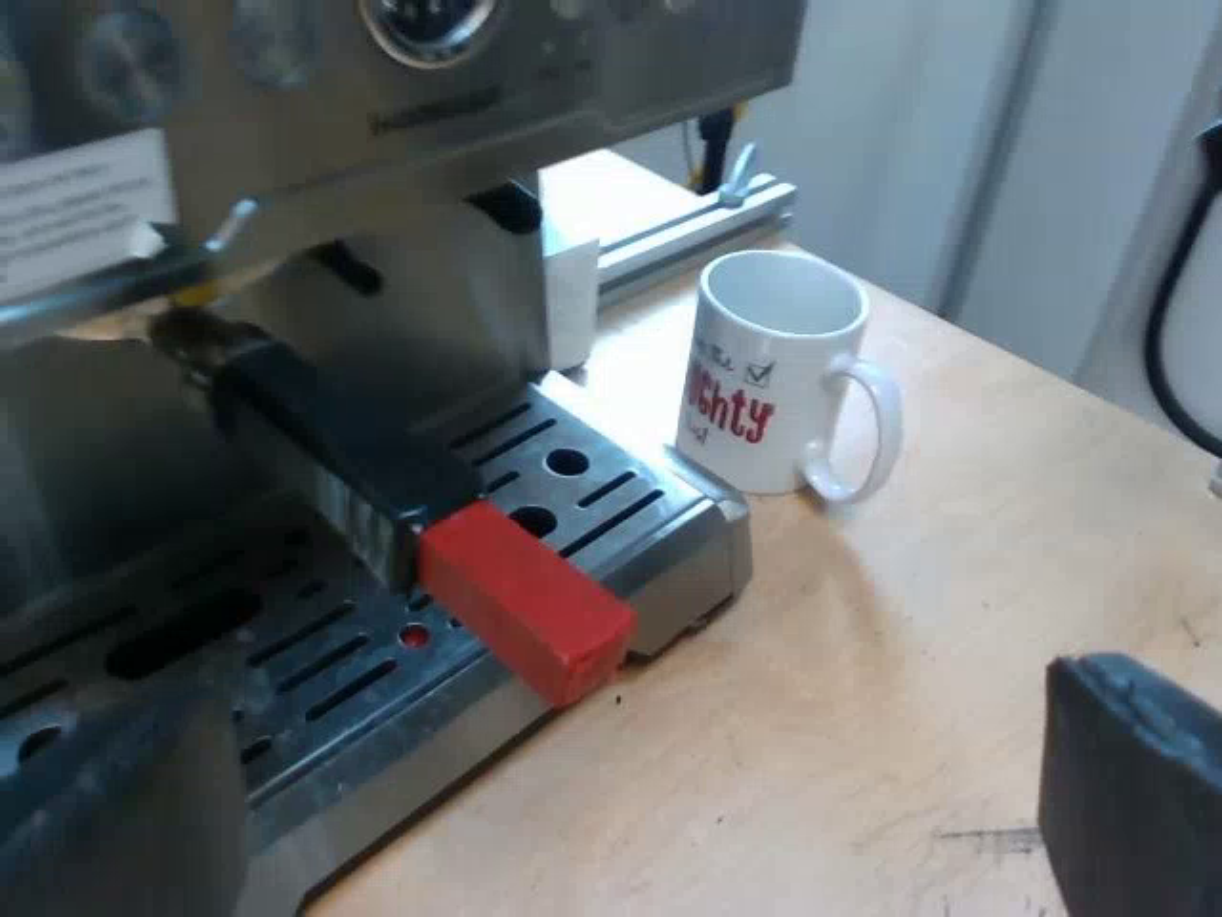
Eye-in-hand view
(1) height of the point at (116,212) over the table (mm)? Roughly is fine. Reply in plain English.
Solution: Its height is 248 millimeters.
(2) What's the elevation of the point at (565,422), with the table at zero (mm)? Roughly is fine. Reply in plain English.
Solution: It's 57 millimeters up.
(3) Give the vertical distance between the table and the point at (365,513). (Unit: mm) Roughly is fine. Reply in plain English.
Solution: Its height is 194 millimeters.
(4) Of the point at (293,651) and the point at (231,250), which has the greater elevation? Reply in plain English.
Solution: It's the point at (231,250).
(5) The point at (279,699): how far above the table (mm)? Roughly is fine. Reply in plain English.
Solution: It's 56 millimeters up.
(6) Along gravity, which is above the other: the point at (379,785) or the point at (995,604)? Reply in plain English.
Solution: The point at (379,785) is higher.
